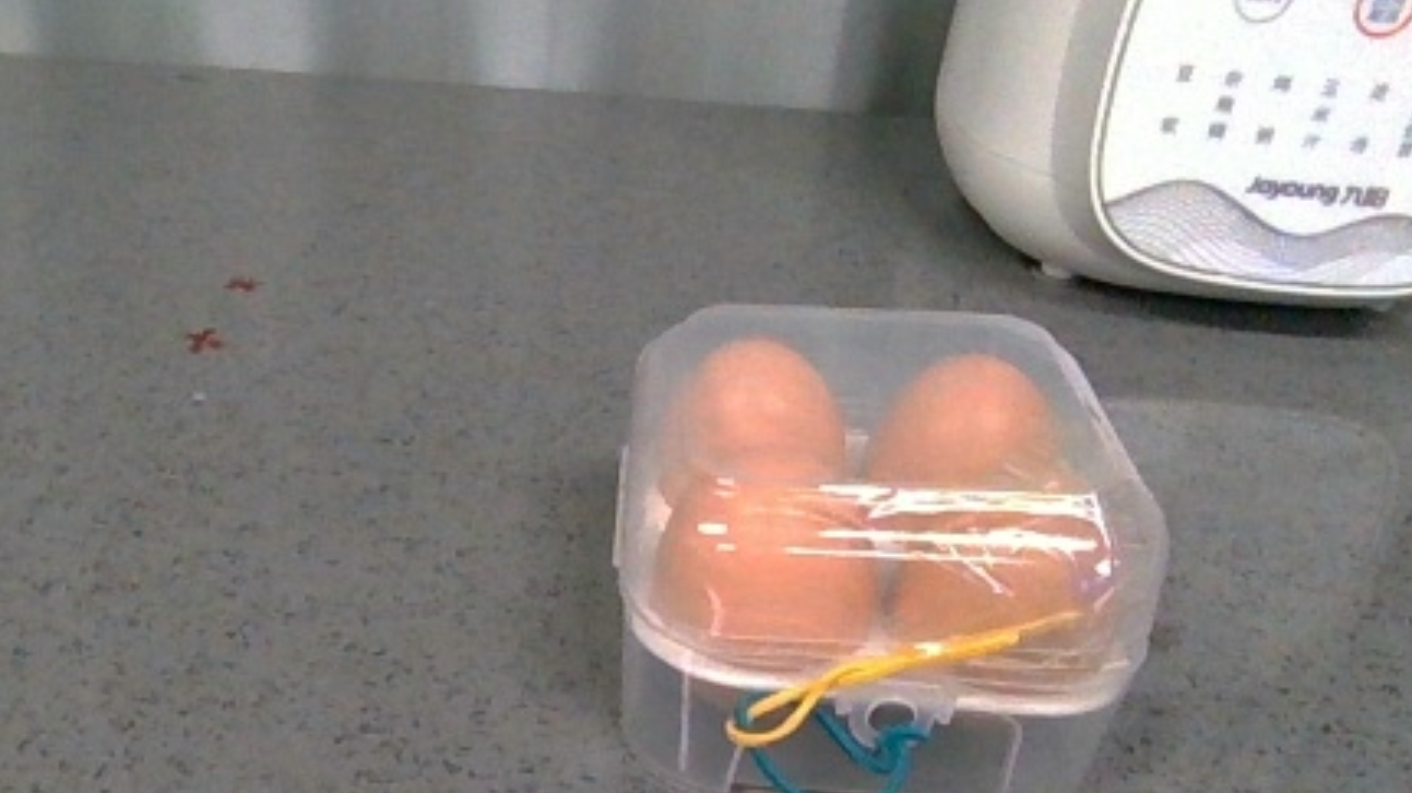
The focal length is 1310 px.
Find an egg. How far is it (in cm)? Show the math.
Pixel: (764, 578)
Endpoints: (656, 564), (881, 587)
Size in pixels = √((881 - 656)² + (587 - 564)²) = 226 px
Actual size ≈ 4.1 cm
Depth = focal length × actual size / size in pixels = 1310 × 4.1 / 226 = 23.8 cm
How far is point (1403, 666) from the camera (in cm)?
30.5
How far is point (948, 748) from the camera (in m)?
0.244
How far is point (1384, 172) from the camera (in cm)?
42.3
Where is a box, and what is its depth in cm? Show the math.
Pixel: (896, 506)
Endpoints: (614, 551), (1160, 573)
Size in pixels = √((1160 - 614)² + (573 - 551)²) = 546 px
Actual size ≈ 9.8 cm
Depth = focal length × actual size / size in pixels = 1310 × 9.8 / 546 = 23.5 cm
